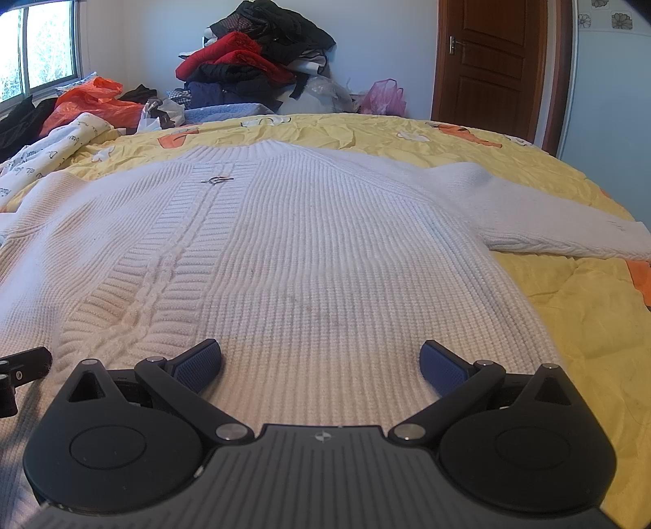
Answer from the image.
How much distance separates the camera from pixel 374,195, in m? It's roughly 0.273 meters from the lens.
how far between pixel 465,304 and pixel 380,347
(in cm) It comes to 6.3 centimeters.
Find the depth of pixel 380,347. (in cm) 14.4 centimeters, roughly.
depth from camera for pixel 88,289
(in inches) It's roughly 6.6 inches from the lens.
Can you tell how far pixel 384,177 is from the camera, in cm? Looks like 29.5 centimeters.
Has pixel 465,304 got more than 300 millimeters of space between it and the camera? no
